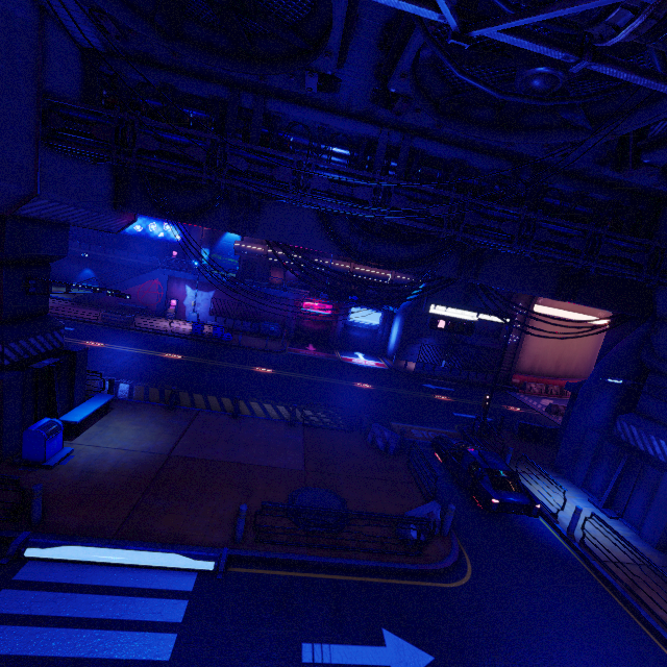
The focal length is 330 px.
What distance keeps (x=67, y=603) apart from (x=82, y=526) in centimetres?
197

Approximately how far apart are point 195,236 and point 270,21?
4184cm

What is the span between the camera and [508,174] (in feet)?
40.5

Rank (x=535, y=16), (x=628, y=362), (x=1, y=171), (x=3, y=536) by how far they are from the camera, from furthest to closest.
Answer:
1. (x=628, y=362)
2. (x=1, y=171)
3. (x=3, y=536)
4. (x=535, y=16)

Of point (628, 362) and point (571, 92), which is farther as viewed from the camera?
point (628, 362)

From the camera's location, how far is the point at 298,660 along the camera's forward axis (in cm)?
681

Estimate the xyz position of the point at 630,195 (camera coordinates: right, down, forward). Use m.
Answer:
(11.24, -5.23, 12.64)

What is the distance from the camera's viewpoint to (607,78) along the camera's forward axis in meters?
5.91

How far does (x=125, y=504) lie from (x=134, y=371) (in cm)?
1157

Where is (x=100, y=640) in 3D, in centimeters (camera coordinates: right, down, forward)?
(-453, 597, 649)

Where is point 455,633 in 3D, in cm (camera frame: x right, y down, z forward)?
(293, 718, 799)

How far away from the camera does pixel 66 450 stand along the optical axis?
36.5 feet

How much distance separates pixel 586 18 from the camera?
2.86 meters

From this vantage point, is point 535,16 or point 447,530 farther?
point 447,530

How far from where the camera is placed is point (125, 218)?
1420 centimetres

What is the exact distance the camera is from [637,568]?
11.1m

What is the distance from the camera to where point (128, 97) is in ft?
37.2

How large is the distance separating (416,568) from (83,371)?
14166 millimetres

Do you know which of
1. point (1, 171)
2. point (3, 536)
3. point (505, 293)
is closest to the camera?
point (3, 536)

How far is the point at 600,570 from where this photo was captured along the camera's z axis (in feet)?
35.1

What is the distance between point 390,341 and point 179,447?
992 inches

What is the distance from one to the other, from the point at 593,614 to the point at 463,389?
20.8 meters

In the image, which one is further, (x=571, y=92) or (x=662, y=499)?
(x=662, y=499)
